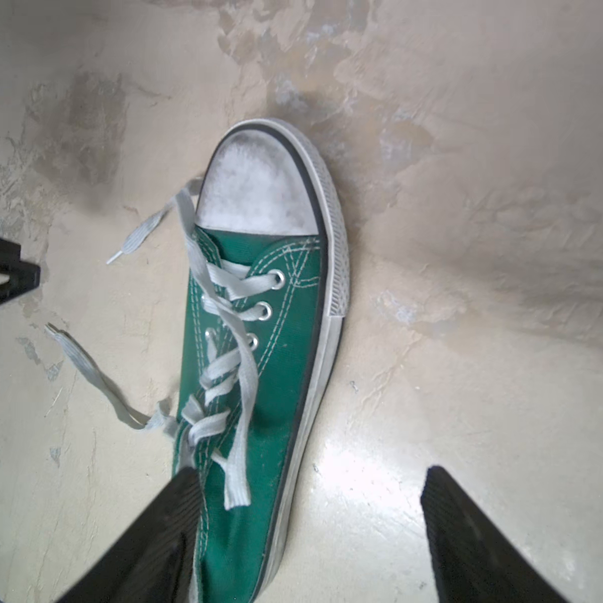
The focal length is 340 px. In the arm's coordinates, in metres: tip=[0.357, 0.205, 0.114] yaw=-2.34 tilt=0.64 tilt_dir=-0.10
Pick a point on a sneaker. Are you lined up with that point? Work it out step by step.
Sneaker: pixel (265, 224)
Spot straight below the gripper: (384, 400)
Gap right in the image: about -0.047 m
Gap up in the image: about 0.084 m
Image right, in the arm's axes = (cos(yaw), sin(yaw)) = (cos(-2.34), sin(-2.34)) = (-0.696, -0.718)
Image up, in the arm's axes = (-sin(yaw), cos(yaw)) = (0.718, -0.696)
Move = gap right * image right + gap up * image up = -0.047 * (-0.696, -0.718) + 0.084 * (0.718, -0.696) = (0.093, -0.025) m
Goal = tip + move = (0.357, 0.205) + (0.093, -0.025) = (0.450, 0.180) m
Distance to move = sqrt(0.093^2 + (-0.025)^2) = 0.096 m
Lined up (within 0.02 m)? 0.096 >= 0.02, so no
